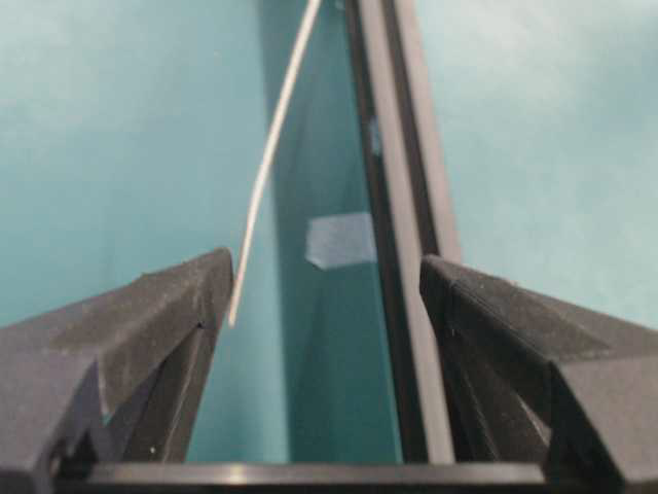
**From the camera, how far is the spot at pixel [623, 373] in cm?**
9.0

**Along the viewing direction, how far away is the spot at pixel [590, 212] in cm?**
25.1

**I'm trying to figure out if the spot at pixel [464, 355] or the spot at pixel [472, 27] is closer to the camera. Which?**
spot at pixel [464, 355]

